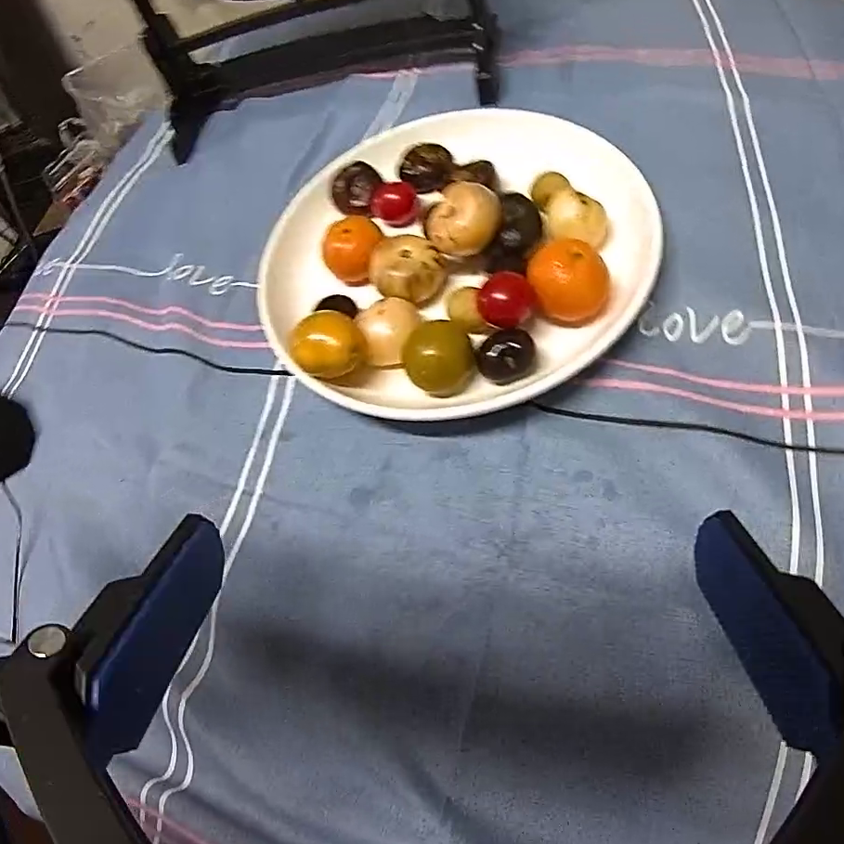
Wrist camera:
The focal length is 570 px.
Does the red tomato @ x=503, y=301 measure over 2 cm across? Write 1 for yes and 0 for no.

1

Seen in the photo, is the red tomato @ x=503, y=301 positioned left or right of the black stand @ x=203, y=87?

Right

To land on the tan-orange round fruit @ x=564, y=271, should the black stand @ x=203, y=87 move up or down on screen?

Down

depth check: moving the red tomato @ x=503, y=301 to the black stand @ x=203, y=87, does it go closer to the camera or farther from it?

Farther

